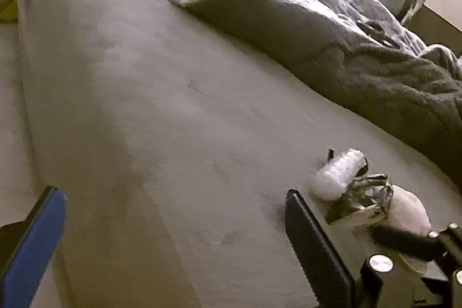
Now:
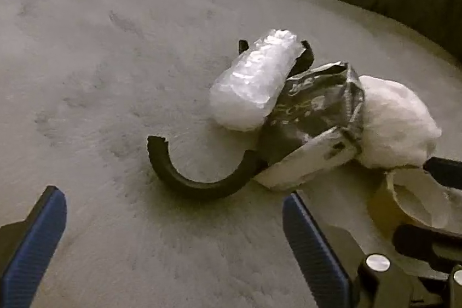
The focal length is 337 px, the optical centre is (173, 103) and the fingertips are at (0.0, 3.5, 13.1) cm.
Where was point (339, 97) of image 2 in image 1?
[381, 191]
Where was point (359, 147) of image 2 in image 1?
[386, 216]
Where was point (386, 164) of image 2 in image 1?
[396, 229]
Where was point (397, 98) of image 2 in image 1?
[410, 201]
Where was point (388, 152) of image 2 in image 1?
[399, 225]
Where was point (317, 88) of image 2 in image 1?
[369, 185]
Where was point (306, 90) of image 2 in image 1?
[362, 185]
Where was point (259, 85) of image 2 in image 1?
[342, 177]
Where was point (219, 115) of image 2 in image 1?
[316, 188]
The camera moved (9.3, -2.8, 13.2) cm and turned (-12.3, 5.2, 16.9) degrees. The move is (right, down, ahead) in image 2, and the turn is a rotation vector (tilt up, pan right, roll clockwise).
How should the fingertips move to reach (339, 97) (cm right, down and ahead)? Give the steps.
Same point in image 1: (381, 191)
Lens distortion: too large to triangulate
Estimated depth ≈ 14.2 cm
Right of the camera ≈ 7.7 cm
Down from the camera ≈ -0.3 cm
Offset = (right, down, depth) - fingertips = (7.7, -0.3, 14.2) - (0.0, 3.5, 13.1) = (7.7, -3.8, 1.1) cm
Is that point where the fingertips would close? no
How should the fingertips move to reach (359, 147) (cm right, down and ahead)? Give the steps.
Same point in image 1: (386, 216)
Lens distortion: too large to triangulate
Estimated depth ≈ 12.6 cm
Right of the camera ≈ 7.9 cm
Down from the camera ≈ 1.9 cm
Offset = (right, down, depth) - fingertips = (7.9, 1.9, 12.6) - (0.0, 3.5, 13.1) = (7.9, -1.6, -0.5) cm
Is that point where the fingertips would close? no
